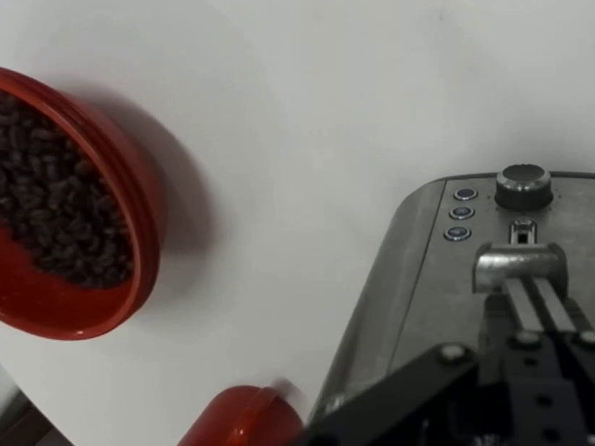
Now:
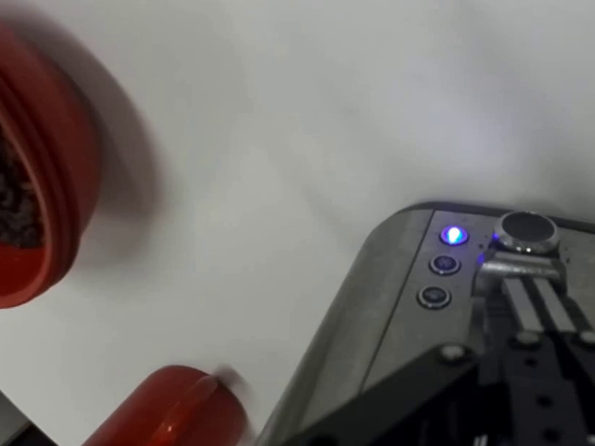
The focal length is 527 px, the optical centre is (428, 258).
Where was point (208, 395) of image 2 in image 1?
[268, 403]
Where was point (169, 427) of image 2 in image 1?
[240, 431]
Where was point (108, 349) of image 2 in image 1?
[173, 382]
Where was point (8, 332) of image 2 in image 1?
[82, 383]
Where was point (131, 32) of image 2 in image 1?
[185, 93]
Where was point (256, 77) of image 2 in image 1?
[287, 112]
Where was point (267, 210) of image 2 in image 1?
[306, 223]
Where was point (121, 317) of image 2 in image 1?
[185, 348]
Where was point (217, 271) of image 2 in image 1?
[267, 287]
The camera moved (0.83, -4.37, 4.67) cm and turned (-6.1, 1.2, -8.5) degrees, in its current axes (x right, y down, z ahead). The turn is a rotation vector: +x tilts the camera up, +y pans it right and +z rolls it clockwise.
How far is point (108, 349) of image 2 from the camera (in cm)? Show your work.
Match in image 1: (173, 382)
Lens distortion: small
With the camera's turn undone = (173, 382) rotated by (6.1, -1.2, 8.5) degrees = (152, 286)
Parallax in y = 286 - 349 = -63 px
Pixels from centre = 286 - 258 = 28 px
Depth = (focal length × move down - pixels from centre × move ahead) / parallax = (527 × (-4.37) - 28 × 4.67) / (-63) = (-2302.99 - 130.76) / (-63) = -2433.75 / (-63) = 38.6 cm
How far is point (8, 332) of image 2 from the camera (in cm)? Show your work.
Match in image 1: (82, 383)
Lens distortion: small
With the camera's turn undone = (82, 383) rotated by (6.1, -1.2, 8.5) degrees = (60, 274)
Parallax in y = 274 - 332 = -58 px
Pixels from centre = 274 - 258 = 16 px
Depth = (focal length × move down - pixels from centre × move ahead) / parallax = (527 × (-4.37) - 16 × 4.67) / (-58) = (-2302.99 - 74.72) / (-58) = -2377.71 / (-58) = 41.0 cm
